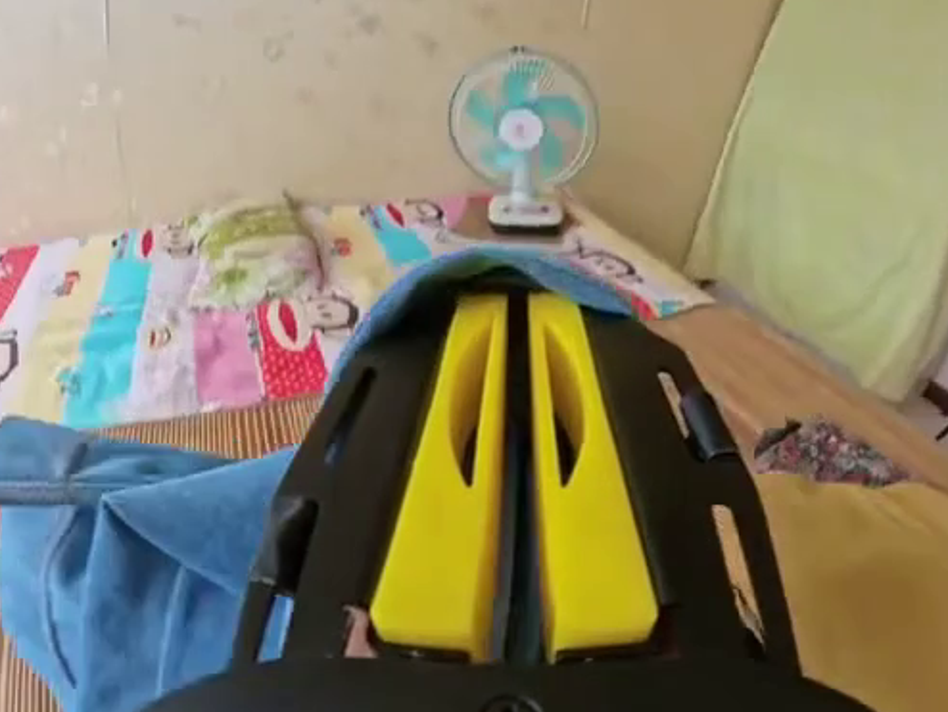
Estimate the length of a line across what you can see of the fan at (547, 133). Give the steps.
Actual size ≈ 27.0 cm
Opposite edges: (471, 168), (595, 112)
Apparent size = sqrt((595 - 471)^2 + (168 - 112)^2) = 136 px
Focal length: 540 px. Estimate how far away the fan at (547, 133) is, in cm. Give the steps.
Distance from the camera = focal length * actual size / apparent size = 540 * 27.0 / 136 = 107.2 cm
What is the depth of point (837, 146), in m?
1.182
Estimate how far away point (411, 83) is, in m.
1.099
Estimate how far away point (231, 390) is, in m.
0.630
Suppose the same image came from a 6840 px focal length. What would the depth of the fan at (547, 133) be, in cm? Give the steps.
Distance from the camera = focal length * actual size / apparent size = 6840 * 27.0 / 136 = 1357.9 cm
